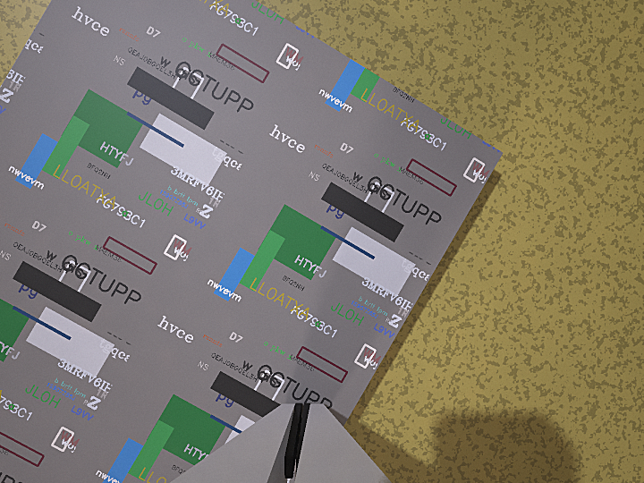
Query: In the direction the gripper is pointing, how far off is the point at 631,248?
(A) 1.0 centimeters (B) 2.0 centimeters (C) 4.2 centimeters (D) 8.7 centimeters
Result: B
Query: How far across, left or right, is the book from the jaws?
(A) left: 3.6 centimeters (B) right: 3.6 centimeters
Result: A
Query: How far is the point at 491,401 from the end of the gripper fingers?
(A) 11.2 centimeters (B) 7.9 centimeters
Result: B
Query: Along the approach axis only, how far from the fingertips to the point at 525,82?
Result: 1.6 centimeters
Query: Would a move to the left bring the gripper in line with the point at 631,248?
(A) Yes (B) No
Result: B
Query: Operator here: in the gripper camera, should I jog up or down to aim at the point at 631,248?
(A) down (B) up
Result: B
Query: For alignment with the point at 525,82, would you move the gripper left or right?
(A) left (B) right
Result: B
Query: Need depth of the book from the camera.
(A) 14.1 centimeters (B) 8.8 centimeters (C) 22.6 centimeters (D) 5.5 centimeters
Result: A
